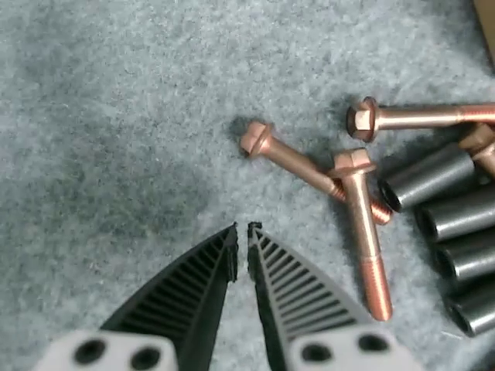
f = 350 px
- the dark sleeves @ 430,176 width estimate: 0.6 inches
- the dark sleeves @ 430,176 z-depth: 5.5 inches
